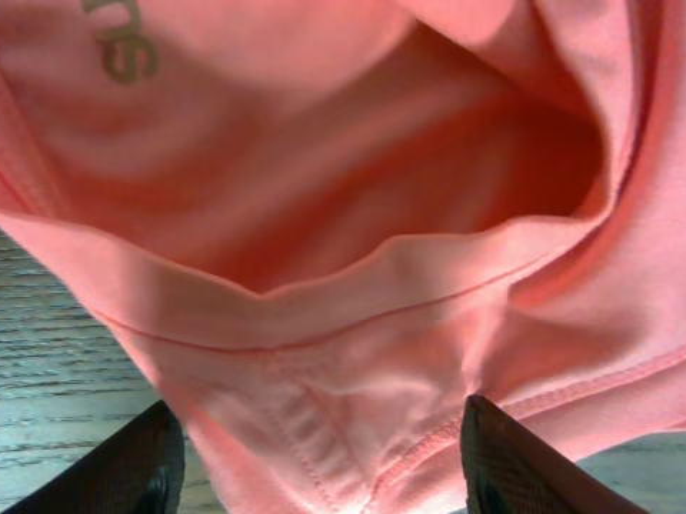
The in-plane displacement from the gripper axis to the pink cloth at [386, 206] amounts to 0.012 m right and 0.044 m up.
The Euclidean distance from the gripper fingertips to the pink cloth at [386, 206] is 0.046 m.
